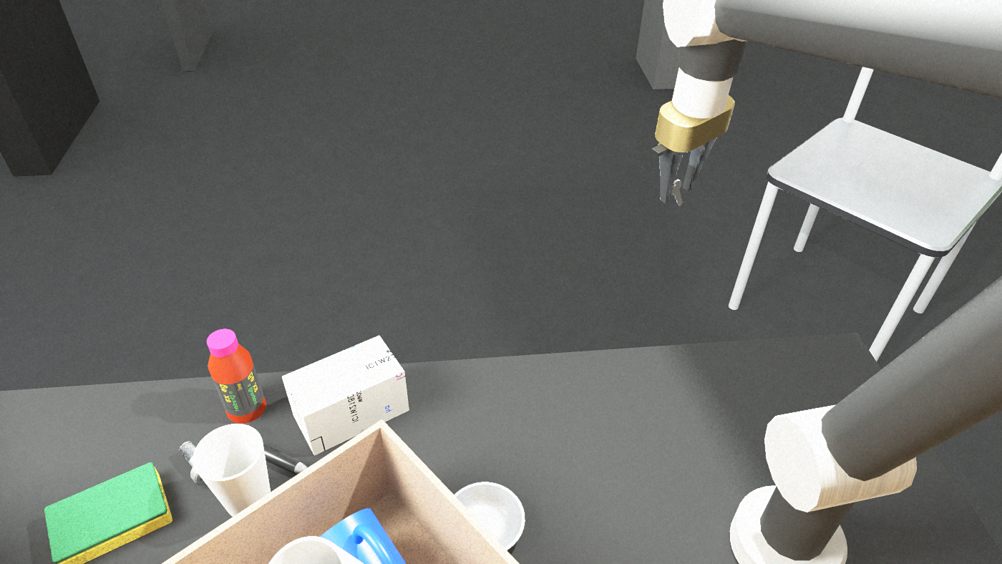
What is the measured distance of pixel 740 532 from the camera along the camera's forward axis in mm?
703

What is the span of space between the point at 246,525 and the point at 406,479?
153mm

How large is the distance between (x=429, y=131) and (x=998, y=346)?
2.496m

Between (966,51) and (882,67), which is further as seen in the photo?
(882,67)

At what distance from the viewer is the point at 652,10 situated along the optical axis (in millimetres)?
2976

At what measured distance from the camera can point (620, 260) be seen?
2191mm

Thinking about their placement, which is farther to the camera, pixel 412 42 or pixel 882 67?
pixel 412 42

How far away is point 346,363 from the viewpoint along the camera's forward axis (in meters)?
0.806

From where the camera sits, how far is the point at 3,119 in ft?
7.665

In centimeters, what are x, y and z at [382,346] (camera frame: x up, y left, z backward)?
(-7.6, 13.9, -82.7)

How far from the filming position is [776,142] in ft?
8.941

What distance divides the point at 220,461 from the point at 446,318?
1268 millimetres

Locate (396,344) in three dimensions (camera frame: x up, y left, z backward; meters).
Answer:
(-0.170, 0.285, -1.917)

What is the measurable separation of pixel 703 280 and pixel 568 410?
54.70 inches

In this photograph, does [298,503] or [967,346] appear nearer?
[967,346]

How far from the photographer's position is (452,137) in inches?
107.18

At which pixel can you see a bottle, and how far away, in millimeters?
[235,377], 780 millimeters

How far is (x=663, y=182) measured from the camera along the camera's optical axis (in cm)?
82.3

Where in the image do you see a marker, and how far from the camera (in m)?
(283,460), 0.778 m
